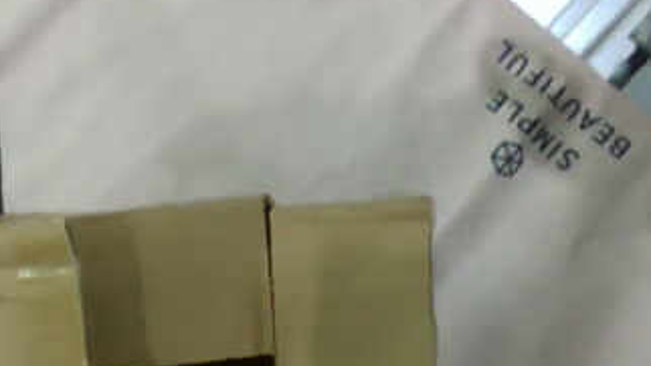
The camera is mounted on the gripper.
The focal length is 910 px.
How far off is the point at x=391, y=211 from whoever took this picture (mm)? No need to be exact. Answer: 306
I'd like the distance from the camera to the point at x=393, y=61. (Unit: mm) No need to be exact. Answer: 472
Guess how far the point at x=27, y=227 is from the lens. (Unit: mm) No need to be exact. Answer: 295
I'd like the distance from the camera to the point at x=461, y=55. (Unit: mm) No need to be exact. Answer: 475
